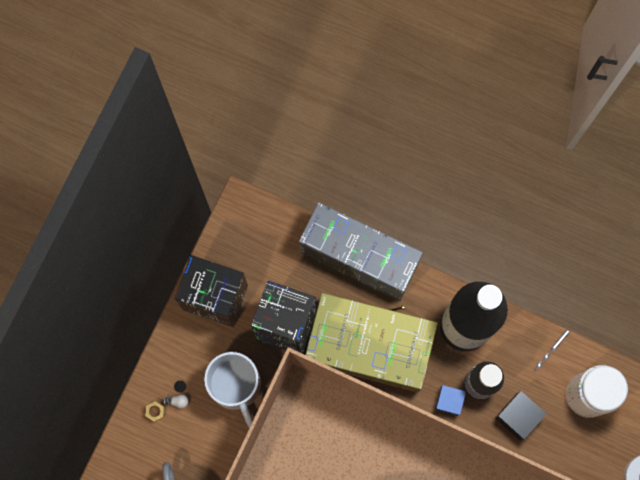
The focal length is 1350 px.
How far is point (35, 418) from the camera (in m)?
1.904
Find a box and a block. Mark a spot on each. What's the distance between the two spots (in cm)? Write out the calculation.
Box: pixel (371, 342), depth ≈ 194.7 cm
Block: pixel (520, 415), depth ≈ 194.2 cm
Difference across the image ≈ 23.7 cm
Depth difference = 194.7 − 194.2 = 0.5 cm
Total distance = √(difference across the image² + depth difference²) = √(23.7² + 0.5²) = 23.7 cm
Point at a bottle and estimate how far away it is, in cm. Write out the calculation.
Pixel: (483, 380)
Opposite edges: (472, 369), (495, 392)
Size in pixels = √((495 − 472)² + (392 − 369)²) = 33 px
Actual size ≈ 4.6 cm
Distance = focal length × actual size ÷ size in pixels = 1350 × 4.6 ÷ 33 = 188.2 cm
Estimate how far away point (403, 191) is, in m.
2.921
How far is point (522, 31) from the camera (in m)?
2.988
